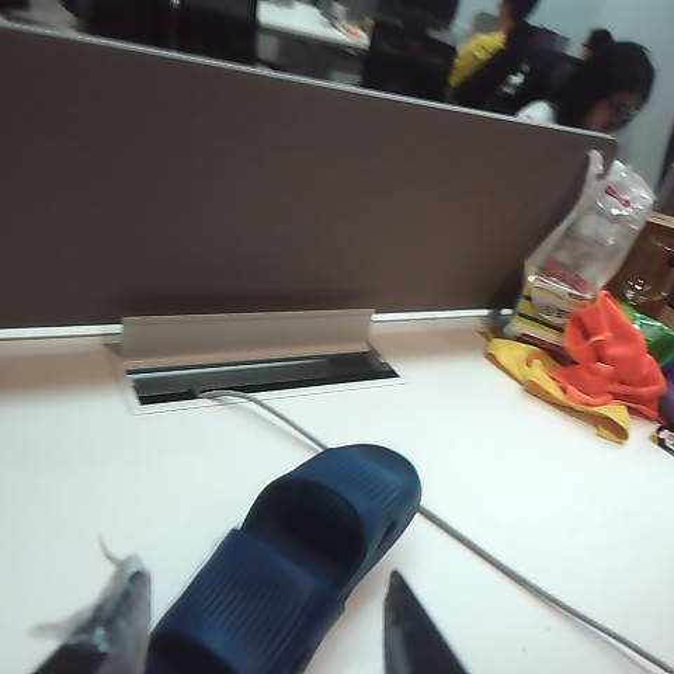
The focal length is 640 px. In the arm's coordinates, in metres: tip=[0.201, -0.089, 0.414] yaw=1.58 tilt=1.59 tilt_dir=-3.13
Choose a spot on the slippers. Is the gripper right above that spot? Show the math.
Slippers: at (287, 560)
Going straight down, the gripper lands: below the picture
Offset right in the picture ≈ 0.039 m
Offset up in the picture ≈ 0.289 m
Picture right, in the arm's axes = (cos(yaw), sin(yaw)) = (cos(1.58), sin(1.58)) = (-0.009, 1.000)
Picture up, in the arm's axes = (-sin(yaw), cos(yaw)) = (-1.000, -0.009)
Move = offset right × picture right + offset up × picture up = 0.039 × (-0.009, 1.000) + 0.289 × (-1.000, -0.009) = (-0.289, 0.036) m
New position = tip + move = (0.201, -0.089) + (-0.289, 0.036) = (-0.088, -0.053) m
Distance to move = √((-0.289)² + 0.036²) = 0.291 m
Lined up (within 0.02 m)? 0.291 ≥ 0.02, so no
